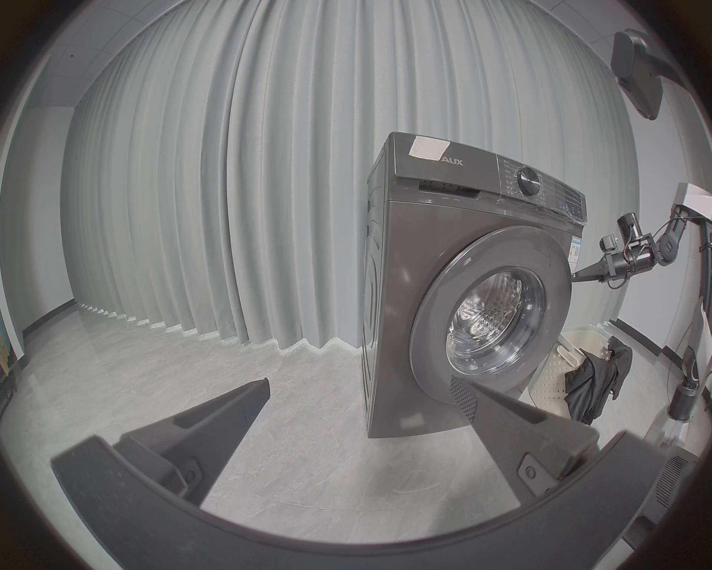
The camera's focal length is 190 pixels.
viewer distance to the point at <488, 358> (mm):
473
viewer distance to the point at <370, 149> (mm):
736
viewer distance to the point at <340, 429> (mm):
594
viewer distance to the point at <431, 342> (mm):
375
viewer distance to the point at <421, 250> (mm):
338
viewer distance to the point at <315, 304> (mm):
931
